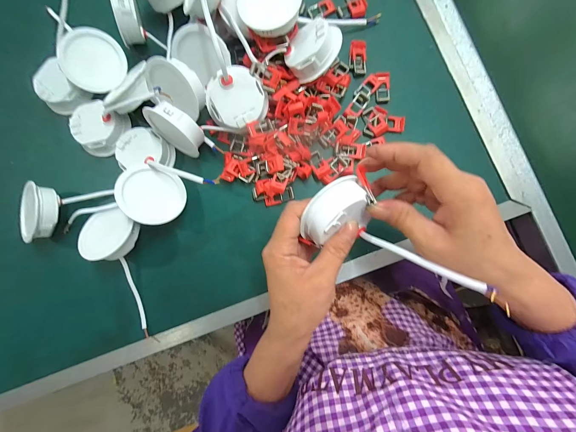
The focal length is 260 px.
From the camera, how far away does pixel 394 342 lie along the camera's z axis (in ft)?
0.962

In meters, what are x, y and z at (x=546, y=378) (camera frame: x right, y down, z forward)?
(0.188, 0.118, 0.191)

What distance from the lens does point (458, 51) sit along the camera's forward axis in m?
0.330

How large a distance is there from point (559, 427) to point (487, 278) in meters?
0.091

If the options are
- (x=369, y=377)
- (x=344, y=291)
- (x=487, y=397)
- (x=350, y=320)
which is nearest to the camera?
(x=487, y=397)

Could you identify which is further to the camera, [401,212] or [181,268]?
[181,268]

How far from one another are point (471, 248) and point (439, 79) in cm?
25.3

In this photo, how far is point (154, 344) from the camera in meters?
0.325

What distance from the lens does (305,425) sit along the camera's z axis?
19.8 cm

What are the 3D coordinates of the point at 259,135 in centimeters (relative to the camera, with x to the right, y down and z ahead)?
(-3.4, -9.6, 31.2)

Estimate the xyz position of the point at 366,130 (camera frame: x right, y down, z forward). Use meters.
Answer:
(0.097, -0.106, 0.324)

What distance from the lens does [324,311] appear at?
0.212 metres

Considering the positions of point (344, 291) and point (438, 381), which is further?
point (344, 291)

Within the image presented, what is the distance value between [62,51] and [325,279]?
1.307ft

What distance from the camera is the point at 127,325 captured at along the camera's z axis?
326 mm

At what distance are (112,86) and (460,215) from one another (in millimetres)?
411

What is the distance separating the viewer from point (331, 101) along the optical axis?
1.027 feet

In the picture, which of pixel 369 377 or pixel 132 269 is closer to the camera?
pixel 369 377

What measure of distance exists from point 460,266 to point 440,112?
9.18 inches

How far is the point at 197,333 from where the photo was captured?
33.1cm

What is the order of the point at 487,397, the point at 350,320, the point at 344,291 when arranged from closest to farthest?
the point at 487,397, the point at 350,320, the point at 344,291

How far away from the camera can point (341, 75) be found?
12.96 inches

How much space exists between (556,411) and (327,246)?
17.7cm
